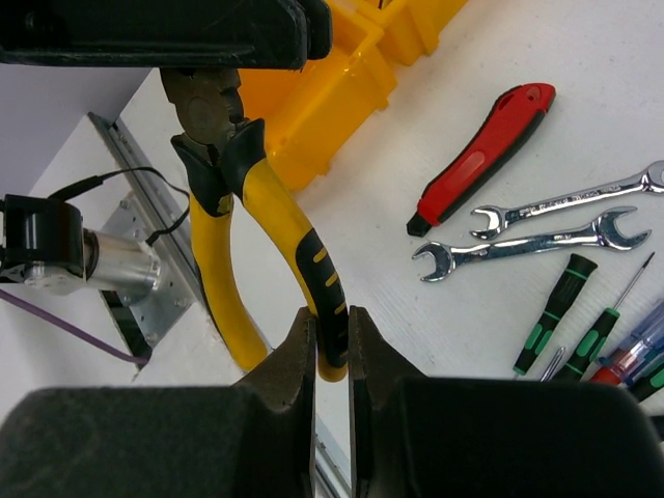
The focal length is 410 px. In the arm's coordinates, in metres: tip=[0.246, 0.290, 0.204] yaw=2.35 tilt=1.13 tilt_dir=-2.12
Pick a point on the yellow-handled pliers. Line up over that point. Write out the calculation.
Yellow-handled pliers: pixel (220, 147)
Spot straight below the gripper: (453, 333)
Gap right in the picture ≈ -0.008 m
Gap up in the picture ≈ 0.044 m
Picture right, in the arm's axes = (cos(yaw), sin(yaw)) = (cos(2.35), sin(2.35)) = (-0.703, 0.711)
Picture up, in the arm's axes = (-sin(yaw), cos(yaw)) = (-0.711, -0.703)
Move = gap right × picture right + gap up × picture up = -0.008 × (-0.703, 0.711) + 0.044 × (-0.711, -0.703) = (-0.026, -0.037) m
Target = tip + move = (0.246, 0.290) + (-0.026, -0.037) = (0.220, 0.253) m
Length of the move = √((-0.026)² + (-0.037)²) = 0.045 m
Lined up before moving (within 0.02 m)? 0.045 ≥ 0.02, so no
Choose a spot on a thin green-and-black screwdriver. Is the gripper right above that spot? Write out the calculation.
Thin green-and-black screwdriver: pixel (588, 347)
Spot straight below the gripper: (453, 333)
Gap right in the picture ≈ 0.096 m
Gap up in the picture ≈ -0.013 m
Picture right, in the arm's axes = (cos(yaw), sin(yaw)) = (cos(2.35), sin(2.35)) = (-0.703, 0.711)
Picture up, in the arm's axes = (-sin(yaw), cos(yaw)) = (-0.711, -0.703)
Move = gap right × picture right + gap up × picture up = 0.096 × (-0.703, 0.711) + (-0.013) × (-0.711, -0.703) = (-0.058, 0.077) m
Target = tip + move = (0.246, 0.290) + (-0.058, 0.077) = (0.188, 0.367) m
Length of the move = √((-0.058)² + 0.077²) = 0.096 m
Lined up (within 0.02 m)? 0.096 ≥ 0.02, so no
